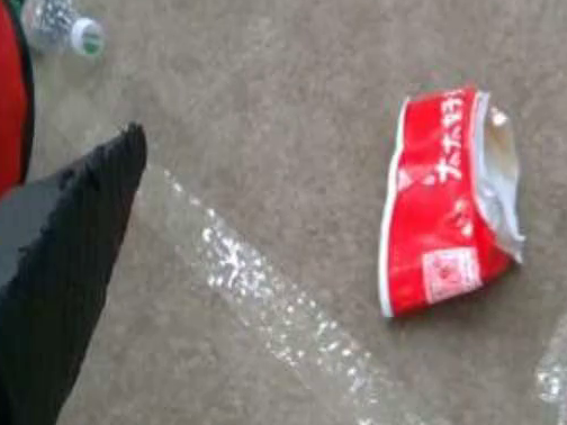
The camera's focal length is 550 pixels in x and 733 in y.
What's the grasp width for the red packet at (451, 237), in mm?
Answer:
~92 millimeters
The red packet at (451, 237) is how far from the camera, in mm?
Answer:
~368 millimeters
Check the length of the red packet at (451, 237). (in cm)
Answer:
~14.4 centimeters
